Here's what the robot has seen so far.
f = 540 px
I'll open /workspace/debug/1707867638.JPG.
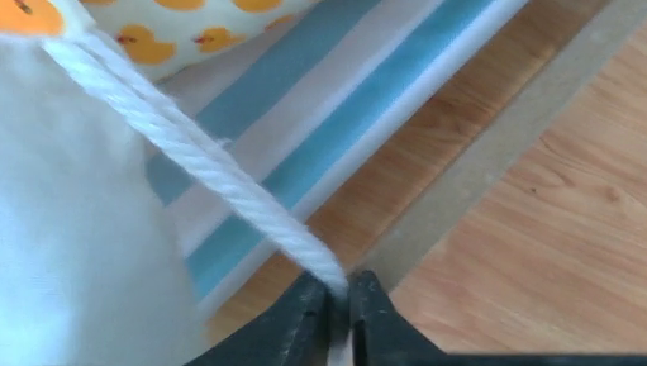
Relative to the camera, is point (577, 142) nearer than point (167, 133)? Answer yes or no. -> No
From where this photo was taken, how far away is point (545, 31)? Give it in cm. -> Approximately 33.5 cm
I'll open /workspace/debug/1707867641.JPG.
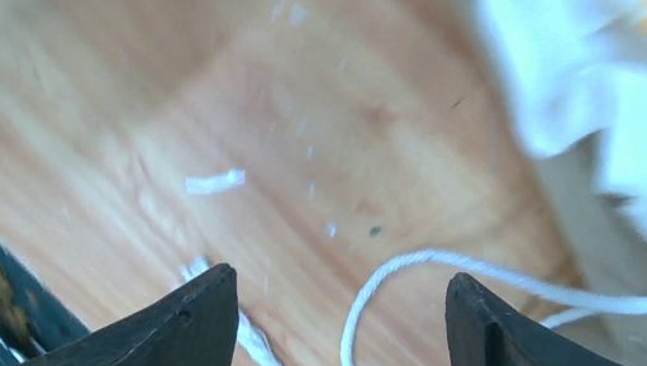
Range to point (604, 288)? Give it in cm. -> Approximately 21.4 cm
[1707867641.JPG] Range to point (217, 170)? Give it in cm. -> Approximately 31.8 cm
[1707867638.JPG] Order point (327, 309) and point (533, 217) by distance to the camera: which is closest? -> Point (327, 309)
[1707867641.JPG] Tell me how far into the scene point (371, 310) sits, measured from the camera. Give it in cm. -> Approximately 31.1 cm
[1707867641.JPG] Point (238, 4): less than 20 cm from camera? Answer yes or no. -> No
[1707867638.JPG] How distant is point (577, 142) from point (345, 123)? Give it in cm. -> Approximately 17.9 cm
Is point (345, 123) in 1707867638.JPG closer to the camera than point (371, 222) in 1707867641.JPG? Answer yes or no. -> Yes
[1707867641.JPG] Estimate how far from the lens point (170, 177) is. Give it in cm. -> Approximately 31.8 cm
